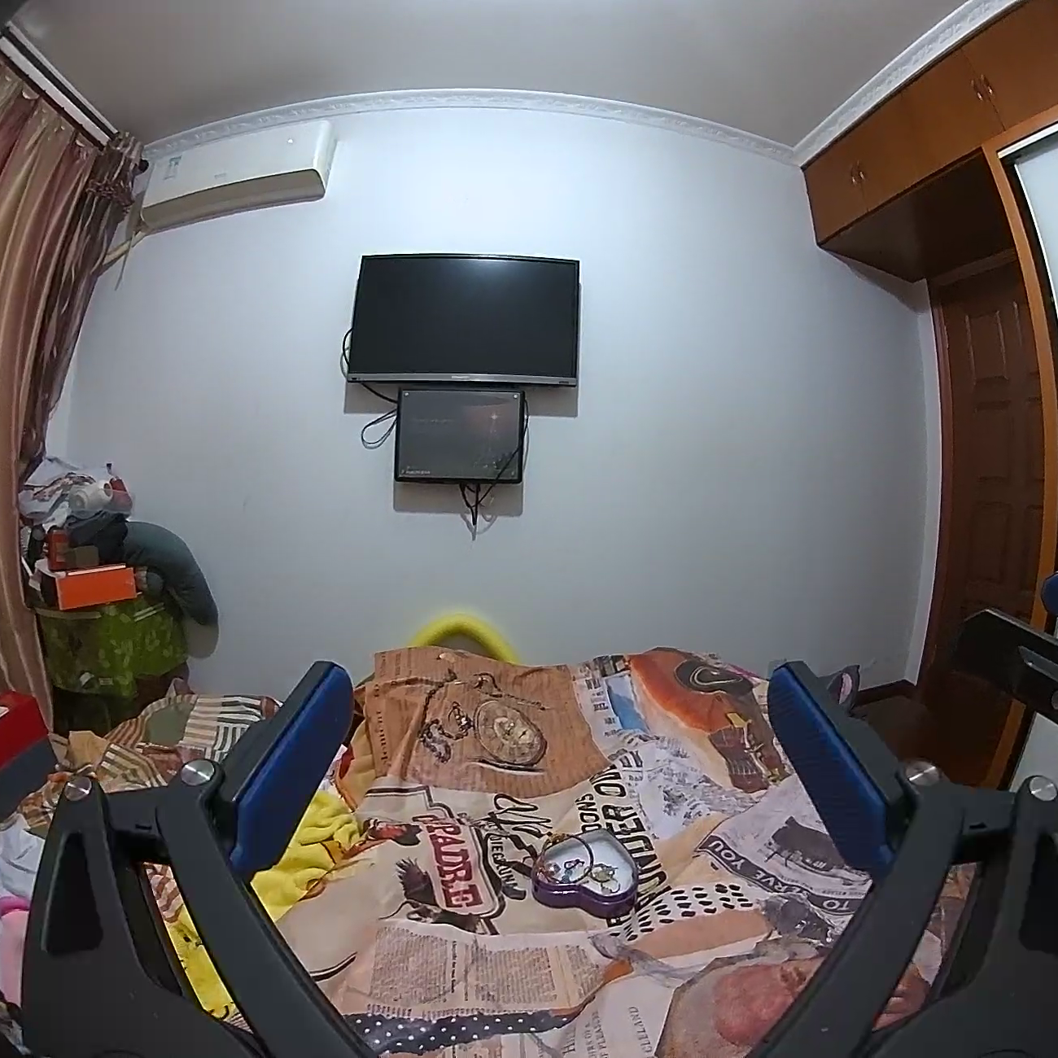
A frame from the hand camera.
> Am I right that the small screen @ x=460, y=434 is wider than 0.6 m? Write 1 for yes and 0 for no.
0
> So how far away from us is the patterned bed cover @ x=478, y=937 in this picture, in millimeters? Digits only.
320
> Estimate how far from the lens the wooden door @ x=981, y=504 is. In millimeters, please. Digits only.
1537
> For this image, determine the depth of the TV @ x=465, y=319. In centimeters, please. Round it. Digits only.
146
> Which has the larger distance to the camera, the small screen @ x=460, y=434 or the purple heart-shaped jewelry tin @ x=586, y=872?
small screen
